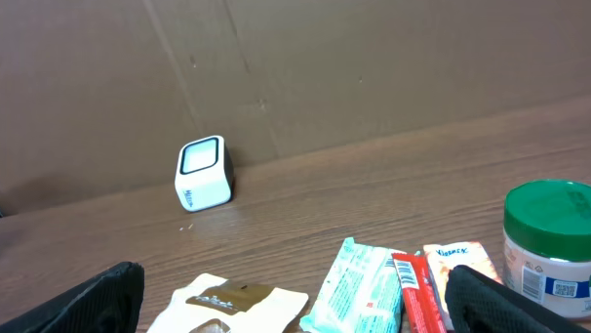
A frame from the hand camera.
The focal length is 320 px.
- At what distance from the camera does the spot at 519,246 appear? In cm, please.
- roughly 23.2 cm
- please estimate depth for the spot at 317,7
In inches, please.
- roughly 20.5 in
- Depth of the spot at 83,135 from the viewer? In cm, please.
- roughly 71.3 cm
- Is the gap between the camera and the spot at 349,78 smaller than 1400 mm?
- yes
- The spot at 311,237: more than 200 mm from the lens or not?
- yes
